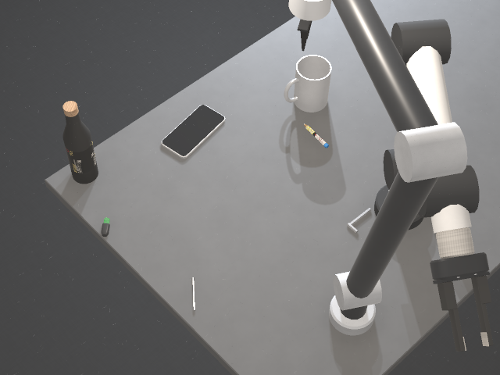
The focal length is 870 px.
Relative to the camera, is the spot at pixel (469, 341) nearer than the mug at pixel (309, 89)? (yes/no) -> no
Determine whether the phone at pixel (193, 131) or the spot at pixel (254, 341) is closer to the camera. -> The spot at pixel (254, 341) is closest.
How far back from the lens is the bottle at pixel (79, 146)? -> Roughly 1.89 m from the viewpoint.
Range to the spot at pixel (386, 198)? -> The spot at pixel (386, 198) sits about 1.33 m away.
